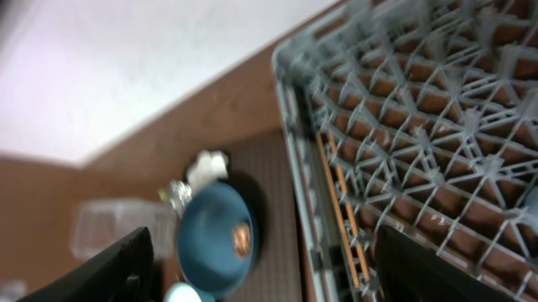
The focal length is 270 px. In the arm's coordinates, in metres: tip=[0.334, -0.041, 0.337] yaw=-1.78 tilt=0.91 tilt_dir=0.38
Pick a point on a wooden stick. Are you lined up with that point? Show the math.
Wooden stick: pixel (351, 216)
Spot straight below the gripper: (413, 235)
Error right in the picture ~ -0.076 m
Error up in the picture ~ 0.026 m
Picture right, in the arm's axes = (cos(yaw), sin(yaw)) = (cos(-1.78), sin(-1.78)) = (-0.208, -0.978)
Picture up, in the arm's axes = (-sin(yaw), cos(yaw)) = (0.978, -0.208)
Move = error right * picture right + error up * picture up = -0.076 * (-0.208, -0.978) + 0.026 * (0.978, -0.208) = (0.041, 0.069) m
Goal = tip + move = (0.334, -0.041) + (0.041, 0.069) = (0.375, 0.028) m
Distance to move = sqrt(0.041**2 + 0.069**2) = 0.080 m
Lined up (within 0.02 m)? 0.080 >= 0.02, so no
